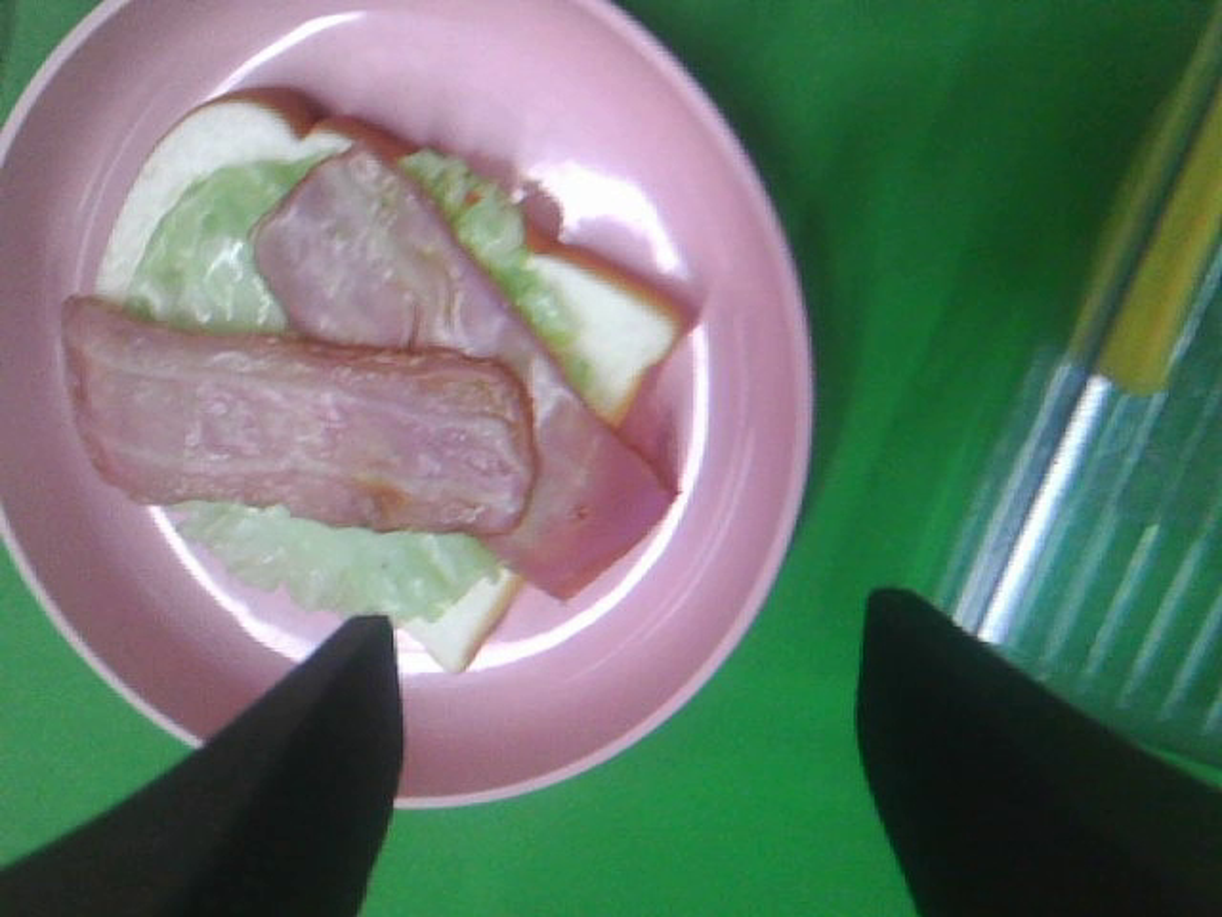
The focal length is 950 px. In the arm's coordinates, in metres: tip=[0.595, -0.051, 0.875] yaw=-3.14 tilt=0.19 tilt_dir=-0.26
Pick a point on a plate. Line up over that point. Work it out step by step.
Plate: at (558, 94)
Spot straight below the gripper: (691, 392)
Offset right in the picture ≈ -0.034 m
Offset up in the picture ≈ 0.071 m
Picture right, in the arm's axes = (cos(yaw), sin(yaw)) = (cos(-3.14), sin(-3.14)) = (-1.000, -0.002)
Picture up, in the arm's axes = (-sin(yaw), cos(yaw)) = (0.002, -1.000)
Move = offset right * picture right + offset up * picture up = -0.034 * (-1.000, -0.002) + 0.071 * (0.002, -1.000) = (0.034, -0.071) m
Goal = tip + move = (0.595, -0.051) + (0.034, -0.071) = (0.629, -0.122) m
Distance to move = sqrt(0.034^2 + (-0.071)^2) = 0.079 m
Already lined up (within 0.02 m)? 0.079 >= 0.02, so no
